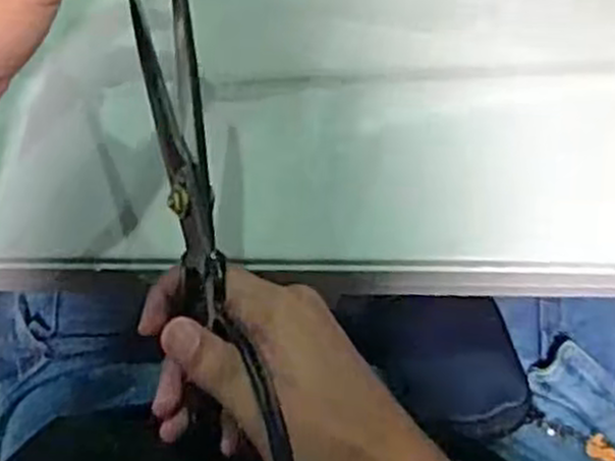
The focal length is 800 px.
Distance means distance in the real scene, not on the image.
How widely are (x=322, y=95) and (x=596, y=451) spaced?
311mm

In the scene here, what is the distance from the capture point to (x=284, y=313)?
0.375 meters

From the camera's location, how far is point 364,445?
355 mm

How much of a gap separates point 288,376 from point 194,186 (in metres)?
0.091

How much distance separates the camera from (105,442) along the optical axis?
0.466 meters

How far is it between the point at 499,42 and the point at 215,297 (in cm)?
25.3

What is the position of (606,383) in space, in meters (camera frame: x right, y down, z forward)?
(0.202, 0.102, 0.574)

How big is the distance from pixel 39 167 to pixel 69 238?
4.5 centimetres

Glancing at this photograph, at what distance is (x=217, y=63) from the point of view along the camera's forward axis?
0.457 m

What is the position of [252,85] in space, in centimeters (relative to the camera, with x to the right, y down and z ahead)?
(-3.2, -8.4, 45.5)

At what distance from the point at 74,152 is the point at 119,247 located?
6.2 cm

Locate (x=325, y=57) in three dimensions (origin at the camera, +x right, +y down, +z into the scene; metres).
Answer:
(0.010, -0.104, 0.474)

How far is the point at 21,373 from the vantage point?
563 mm

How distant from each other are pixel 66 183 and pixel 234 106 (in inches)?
4.02

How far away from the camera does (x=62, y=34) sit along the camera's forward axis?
46.1cm

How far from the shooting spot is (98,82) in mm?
445

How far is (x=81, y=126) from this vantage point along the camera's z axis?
441 mm

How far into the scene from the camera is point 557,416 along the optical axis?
0.554 m
